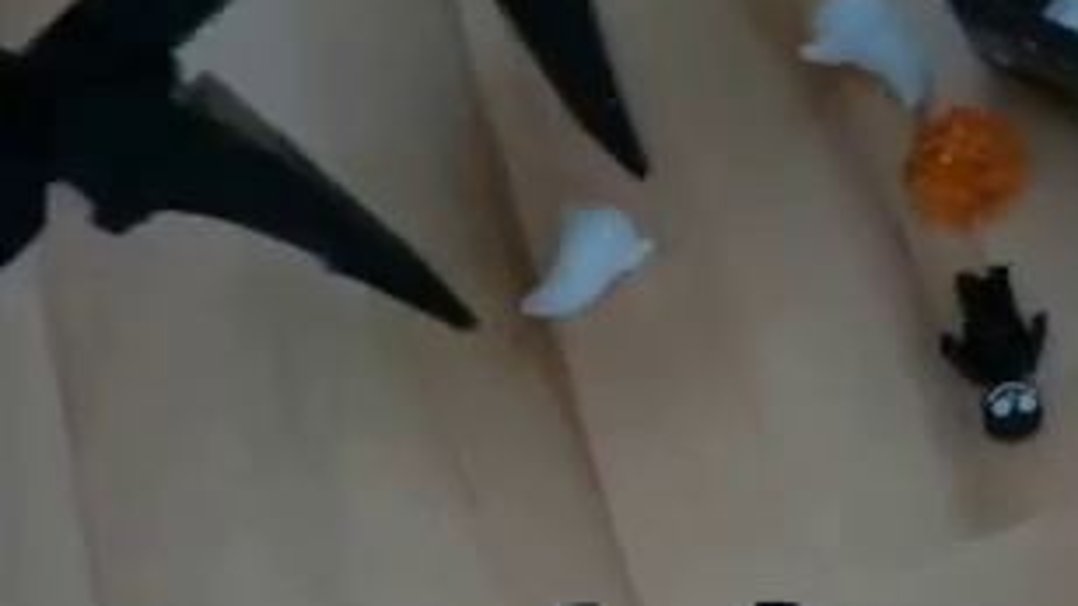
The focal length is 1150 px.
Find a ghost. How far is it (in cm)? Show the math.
Position in the image: (586, 260)
Endpoints: (530, 312), (629, 213)
Size in the image = √((629 − 530)² + (312 − 213)²) = 140 px
True size ≈ 3.2 cm
Depth = focal length × true size / size in the image = 1150 × 3.2 / 140 = 26.3 cm
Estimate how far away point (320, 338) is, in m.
0.28
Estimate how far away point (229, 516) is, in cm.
28.3
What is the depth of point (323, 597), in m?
0.27
